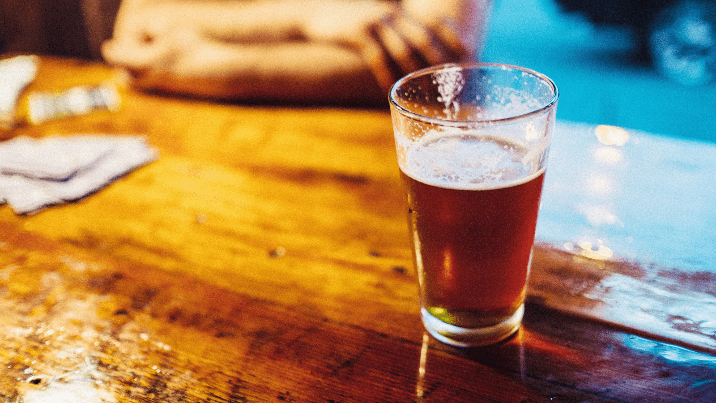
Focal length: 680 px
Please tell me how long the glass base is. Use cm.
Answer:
approximately 5.2 centimetres
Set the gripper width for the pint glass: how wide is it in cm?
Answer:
approximately 7.4 centimetres
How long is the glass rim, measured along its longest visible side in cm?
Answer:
approximately 8.9 centimetres
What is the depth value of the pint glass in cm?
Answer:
approximately 34.8 centimetres
